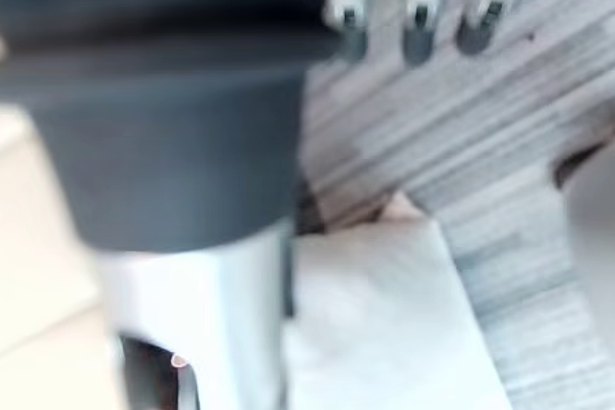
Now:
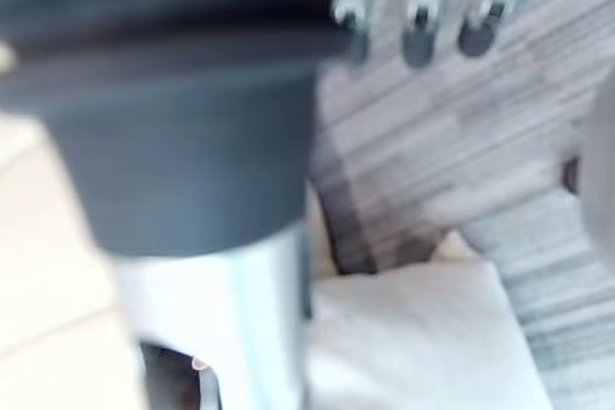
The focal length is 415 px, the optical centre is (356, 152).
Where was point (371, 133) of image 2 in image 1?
hidden
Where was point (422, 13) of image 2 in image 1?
on the gripper
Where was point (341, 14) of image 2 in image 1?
on the gripper
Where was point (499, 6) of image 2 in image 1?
on the gripper
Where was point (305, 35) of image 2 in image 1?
on the gripper
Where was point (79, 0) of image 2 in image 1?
on the gripper
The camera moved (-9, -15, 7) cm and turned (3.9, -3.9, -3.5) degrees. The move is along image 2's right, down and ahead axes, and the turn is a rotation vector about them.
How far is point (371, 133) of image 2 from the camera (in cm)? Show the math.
Same point in image 1: hidden, so can't triangulate
Estimated depth ~ 63.0 cm
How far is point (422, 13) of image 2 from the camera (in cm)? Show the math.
Same point in image 1: it moves with the camera, so can't triangulate
Estimated depth ~ 14.8 cm
